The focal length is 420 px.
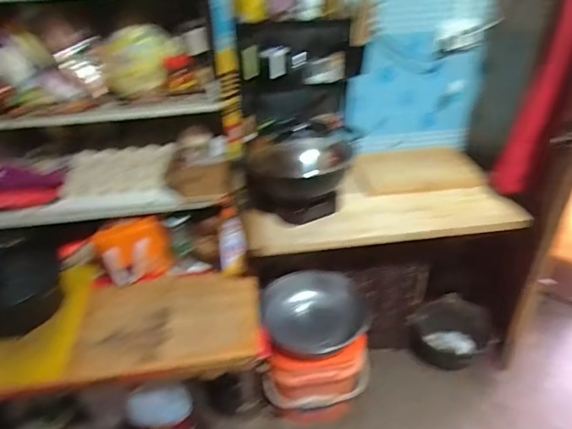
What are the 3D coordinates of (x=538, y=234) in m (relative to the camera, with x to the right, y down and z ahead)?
(0.856, 0.068, 1.422)

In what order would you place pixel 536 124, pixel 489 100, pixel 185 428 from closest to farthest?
pixel 536 124 < pixel 185 428 < pixel 489 100

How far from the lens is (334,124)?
1.655 m

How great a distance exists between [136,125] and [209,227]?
45.9cm

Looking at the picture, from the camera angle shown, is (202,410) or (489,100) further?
(489,100)

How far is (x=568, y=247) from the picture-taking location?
2.166 m

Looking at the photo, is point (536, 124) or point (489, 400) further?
point (489, 400)

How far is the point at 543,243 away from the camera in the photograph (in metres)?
1.390

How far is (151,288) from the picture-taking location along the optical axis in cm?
156.9

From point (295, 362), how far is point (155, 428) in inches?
24.16

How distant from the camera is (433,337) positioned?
1.935 meters

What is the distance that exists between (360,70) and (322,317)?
0.943 meters

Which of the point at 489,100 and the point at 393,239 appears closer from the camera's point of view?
the point at 393,239

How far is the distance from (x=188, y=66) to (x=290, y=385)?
1147mm

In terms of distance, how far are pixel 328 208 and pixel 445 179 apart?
1.860ft

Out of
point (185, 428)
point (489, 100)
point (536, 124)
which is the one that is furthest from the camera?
point (489, 100)

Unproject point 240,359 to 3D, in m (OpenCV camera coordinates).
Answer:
(-0.143, 0.456, 1.322)

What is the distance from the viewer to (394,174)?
1677 millimetres

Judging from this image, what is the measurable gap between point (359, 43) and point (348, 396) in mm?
1292

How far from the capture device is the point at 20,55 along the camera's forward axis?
1.183 meters

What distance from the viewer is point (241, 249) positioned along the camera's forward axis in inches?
61.77

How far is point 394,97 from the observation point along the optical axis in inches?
66.27

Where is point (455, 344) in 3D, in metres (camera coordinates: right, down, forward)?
(0.765, 0.586, 1.899)
